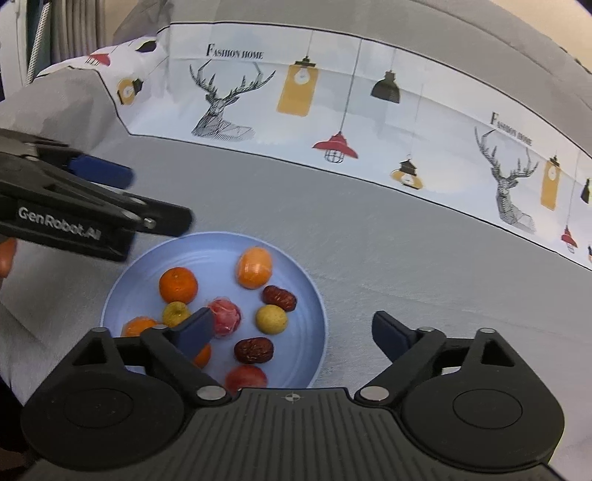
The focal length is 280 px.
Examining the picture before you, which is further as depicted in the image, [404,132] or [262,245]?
[404,132]

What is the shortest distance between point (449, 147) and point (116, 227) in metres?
0.549

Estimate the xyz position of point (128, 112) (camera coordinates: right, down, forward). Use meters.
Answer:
(-0.338, -0.278, 0.443)

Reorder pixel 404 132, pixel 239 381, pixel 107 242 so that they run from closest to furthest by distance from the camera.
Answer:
1. pixel 107 242
2. pixel 239 381
3. pixel 404 132

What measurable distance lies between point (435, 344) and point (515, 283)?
1.255ft

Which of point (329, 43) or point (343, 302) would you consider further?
point (329, 43)

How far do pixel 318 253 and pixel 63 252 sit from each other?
0.320 metres

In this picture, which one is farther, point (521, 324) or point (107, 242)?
point (521, 324)

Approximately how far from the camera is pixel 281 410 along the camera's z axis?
0.172 ft

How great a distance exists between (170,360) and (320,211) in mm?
315

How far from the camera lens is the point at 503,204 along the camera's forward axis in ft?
1.449

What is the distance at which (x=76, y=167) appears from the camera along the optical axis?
0.133 metres

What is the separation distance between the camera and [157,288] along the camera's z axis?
0.807 ft

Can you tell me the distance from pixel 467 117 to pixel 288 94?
363 mm

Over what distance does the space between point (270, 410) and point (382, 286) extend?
26.1 cm

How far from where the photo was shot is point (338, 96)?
465 millimetres

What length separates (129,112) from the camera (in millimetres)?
445

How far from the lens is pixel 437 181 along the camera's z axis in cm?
45.3

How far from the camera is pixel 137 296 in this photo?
234 mm

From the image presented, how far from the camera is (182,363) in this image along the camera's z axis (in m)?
0.069

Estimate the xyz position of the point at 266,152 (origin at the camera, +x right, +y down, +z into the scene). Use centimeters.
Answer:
(-4.6, -16.2, 44.9)

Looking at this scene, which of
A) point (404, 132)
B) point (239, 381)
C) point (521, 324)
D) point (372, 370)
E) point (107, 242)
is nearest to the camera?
point (107, 242)

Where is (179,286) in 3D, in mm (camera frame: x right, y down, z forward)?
(-102, 34, 230)
